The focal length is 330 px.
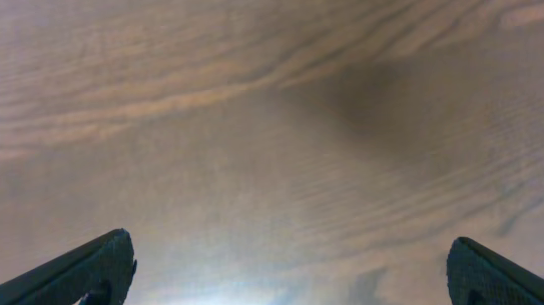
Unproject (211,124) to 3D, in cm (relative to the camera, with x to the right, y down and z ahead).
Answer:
(-5.7, -2.7, 31.2)

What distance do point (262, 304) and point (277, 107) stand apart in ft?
0.565

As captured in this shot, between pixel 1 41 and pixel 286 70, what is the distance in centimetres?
31.9

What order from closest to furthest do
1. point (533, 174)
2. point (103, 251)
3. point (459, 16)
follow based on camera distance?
1. point (103, 251)
2. point (533, 174)
3. point (459, 16)

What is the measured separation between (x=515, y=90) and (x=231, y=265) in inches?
11.71

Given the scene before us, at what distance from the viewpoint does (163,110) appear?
1.056 ft

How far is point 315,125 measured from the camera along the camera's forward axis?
298mm

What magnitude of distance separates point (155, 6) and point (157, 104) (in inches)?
4.47

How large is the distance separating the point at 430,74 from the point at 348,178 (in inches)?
4.96

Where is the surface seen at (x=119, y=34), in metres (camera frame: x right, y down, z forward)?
(-0.161, -0.126, 0.348)

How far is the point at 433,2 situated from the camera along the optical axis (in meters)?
0.308

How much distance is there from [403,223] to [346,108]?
113mm

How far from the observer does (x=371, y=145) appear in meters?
0.288

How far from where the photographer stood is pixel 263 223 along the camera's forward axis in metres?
0.286

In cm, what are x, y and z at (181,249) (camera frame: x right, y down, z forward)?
(-7.8, 8.5, 29.1)

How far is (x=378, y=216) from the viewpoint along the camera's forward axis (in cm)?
27.4

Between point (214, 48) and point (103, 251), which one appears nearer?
point (103, 251)

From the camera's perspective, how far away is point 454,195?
269 millimetres

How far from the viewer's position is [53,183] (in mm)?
322

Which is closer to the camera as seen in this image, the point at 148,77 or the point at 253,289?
the point at 253,289

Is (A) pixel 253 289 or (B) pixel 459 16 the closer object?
(A) pixel 253 289

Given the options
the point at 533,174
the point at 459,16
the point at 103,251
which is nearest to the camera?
the point at 103,251

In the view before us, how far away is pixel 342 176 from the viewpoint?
0.937ft
